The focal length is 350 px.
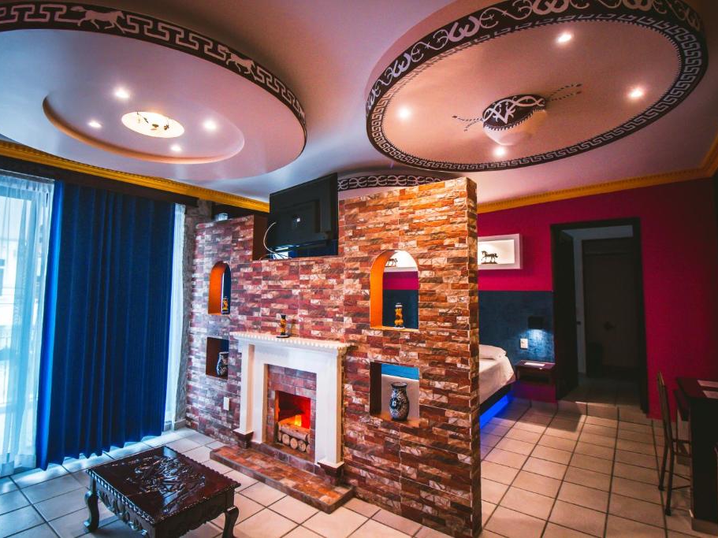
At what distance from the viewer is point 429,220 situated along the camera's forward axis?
8.70 ft

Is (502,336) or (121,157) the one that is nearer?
(121,157)

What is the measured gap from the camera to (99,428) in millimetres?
3575

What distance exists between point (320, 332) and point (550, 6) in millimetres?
2687

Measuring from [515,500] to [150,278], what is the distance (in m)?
4.22

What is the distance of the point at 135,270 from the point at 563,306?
229 inches

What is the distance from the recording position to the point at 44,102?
2.05 meters

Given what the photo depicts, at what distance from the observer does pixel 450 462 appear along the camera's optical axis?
246 cm

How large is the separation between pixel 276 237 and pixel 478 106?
8.22ft

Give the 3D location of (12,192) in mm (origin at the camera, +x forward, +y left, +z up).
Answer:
(3219, 3170, 698)

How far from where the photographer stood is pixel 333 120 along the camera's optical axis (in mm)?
2776

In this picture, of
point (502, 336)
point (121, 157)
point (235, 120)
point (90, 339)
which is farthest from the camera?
point (502, 336)

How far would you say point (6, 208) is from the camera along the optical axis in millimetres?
3182

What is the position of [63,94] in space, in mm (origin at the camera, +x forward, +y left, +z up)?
(1966, 1648, 975)

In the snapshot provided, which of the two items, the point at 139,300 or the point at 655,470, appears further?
the point at 139,300

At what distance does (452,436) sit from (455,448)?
0.08 metres

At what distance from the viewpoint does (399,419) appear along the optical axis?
273 cm

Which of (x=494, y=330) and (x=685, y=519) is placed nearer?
(x=685, y=519)

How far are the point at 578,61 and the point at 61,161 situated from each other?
13.9 ft

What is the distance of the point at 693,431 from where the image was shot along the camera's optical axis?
2.48m

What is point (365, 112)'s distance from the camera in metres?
2.58

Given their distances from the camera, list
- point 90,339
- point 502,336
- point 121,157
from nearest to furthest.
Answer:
point 121,157, point 90,339, point 502,336

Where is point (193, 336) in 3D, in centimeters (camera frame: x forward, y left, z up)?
(441, 207, -85)
